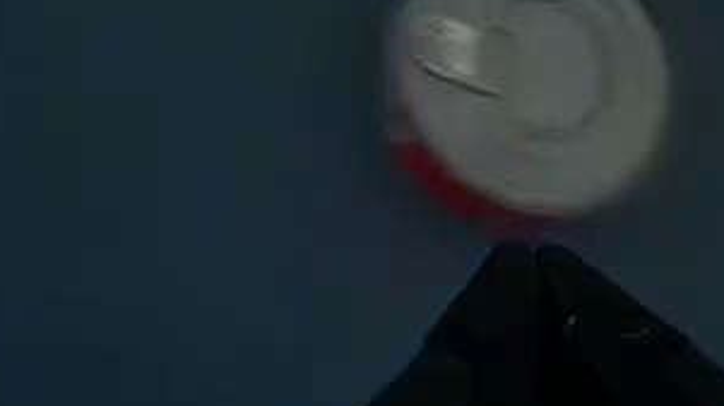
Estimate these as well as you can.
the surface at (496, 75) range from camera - 207 mm
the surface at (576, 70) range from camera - 212 mm
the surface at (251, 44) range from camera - 231 mm
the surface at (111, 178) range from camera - 219 mm
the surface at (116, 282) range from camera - 216 mm
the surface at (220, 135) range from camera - 226 mm
